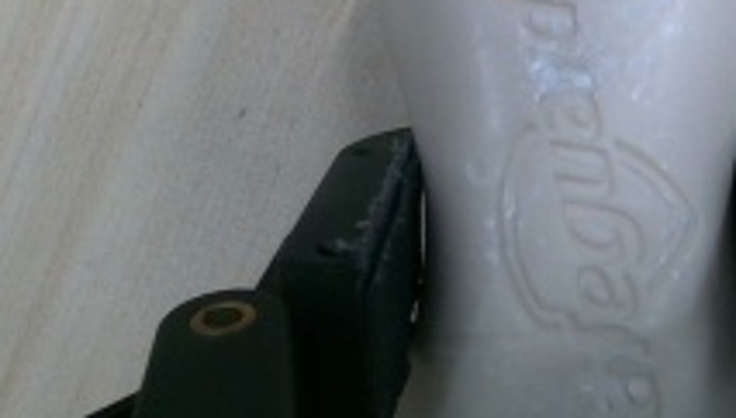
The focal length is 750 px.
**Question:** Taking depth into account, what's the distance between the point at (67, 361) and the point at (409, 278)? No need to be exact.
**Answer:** 7 centimeters.

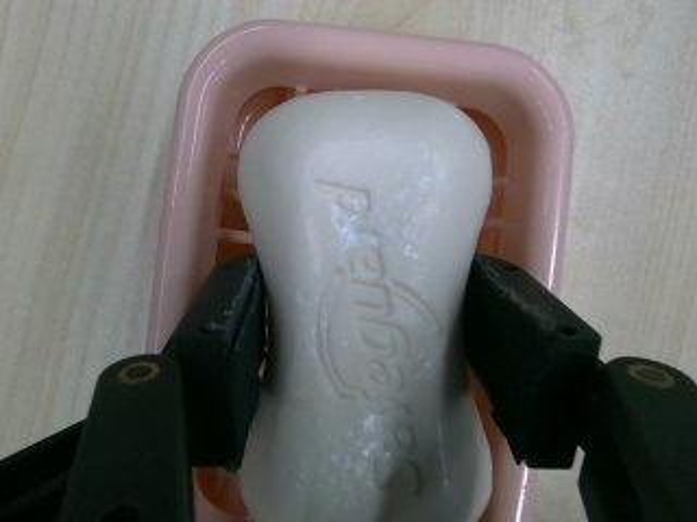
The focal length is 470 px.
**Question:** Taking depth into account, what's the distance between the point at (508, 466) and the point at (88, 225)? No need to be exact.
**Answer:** 12 centimeters.

